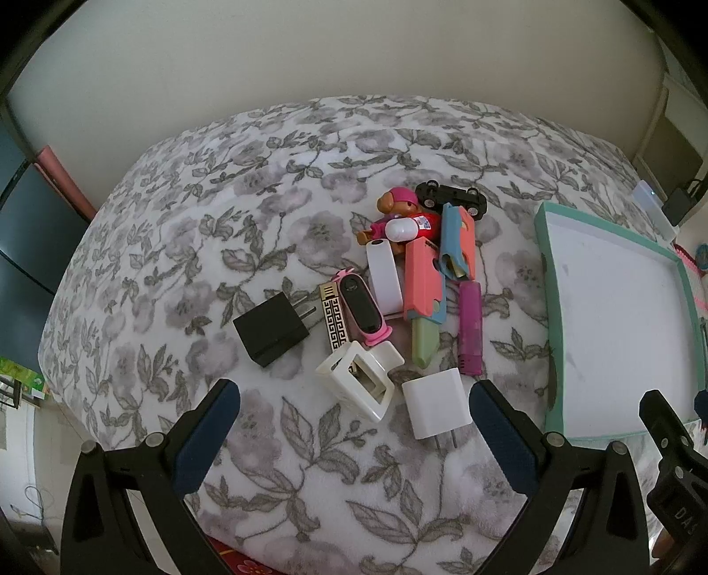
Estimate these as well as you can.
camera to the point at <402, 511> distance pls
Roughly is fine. 16cm
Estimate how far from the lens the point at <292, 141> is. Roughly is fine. 37cm
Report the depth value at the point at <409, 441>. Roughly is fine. 18cm
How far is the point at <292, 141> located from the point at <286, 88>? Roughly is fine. 23cm
